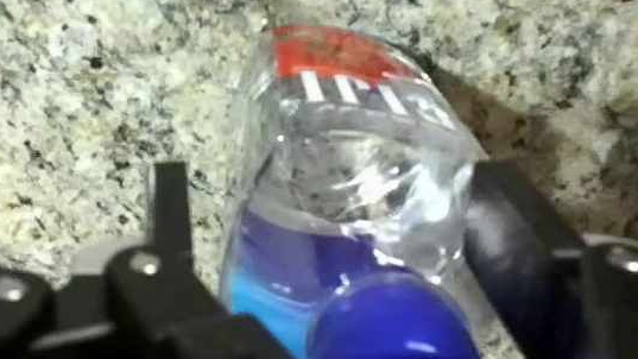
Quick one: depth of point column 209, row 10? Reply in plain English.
The distance between the lens and point column 209, row 10 is 304 mm.
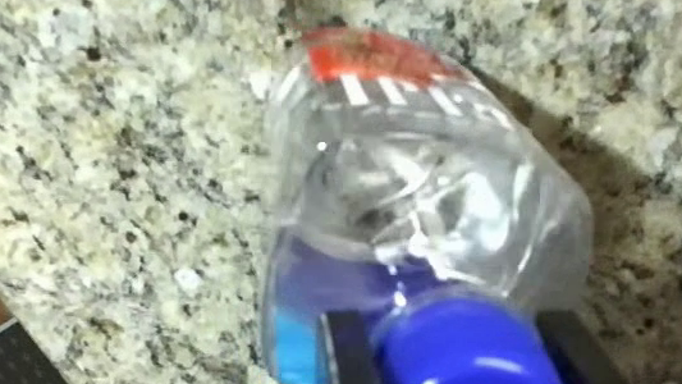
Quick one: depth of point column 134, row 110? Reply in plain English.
The distance between the lens and point column 134, row 110 is 310 mm.
